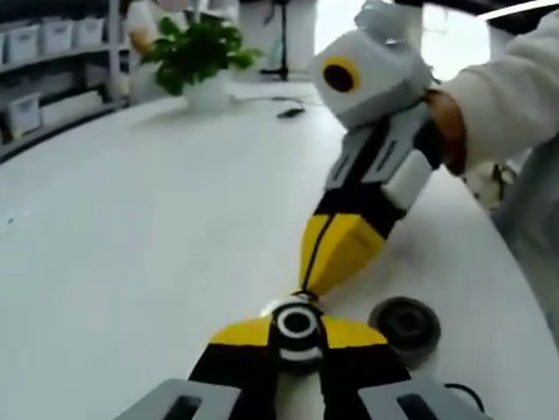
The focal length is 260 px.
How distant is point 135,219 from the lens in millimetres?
242

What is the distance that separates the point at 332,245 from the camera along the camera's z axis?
0.145 m

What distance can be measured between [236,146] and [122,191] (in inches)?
8.00

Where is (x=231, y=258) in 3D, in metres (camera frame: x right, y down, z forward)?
(-0.036, 0.036, 0.196)

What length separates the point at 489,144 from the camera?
0.172 m

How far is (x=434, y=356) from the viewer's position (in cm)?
11.4

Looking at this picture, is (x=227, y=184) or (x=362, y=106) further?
(x=227, y=184)

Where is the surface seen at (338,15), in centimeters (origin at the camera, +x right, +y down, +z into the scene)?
(112.0, -378.7, 409.1)

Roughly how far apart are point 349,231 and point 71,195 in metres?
0.362

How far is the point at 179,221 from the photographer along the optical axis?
0.783 ft

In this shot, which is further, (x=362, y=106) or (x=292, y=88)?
(x=292, y=88)

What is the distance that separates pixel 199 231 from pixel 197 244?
0.018m

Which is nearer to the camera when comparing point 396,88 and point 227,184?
point 396,88

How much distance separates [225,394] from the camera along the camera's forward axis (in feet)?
0.196

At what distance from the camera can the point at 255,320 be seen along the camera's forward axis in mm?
107

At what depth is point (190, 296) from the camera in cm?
16.2

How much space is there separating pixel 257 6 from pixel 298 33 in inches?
39.60

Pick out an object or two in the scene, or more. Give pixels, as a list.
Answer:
- rubber ring (297, 321)
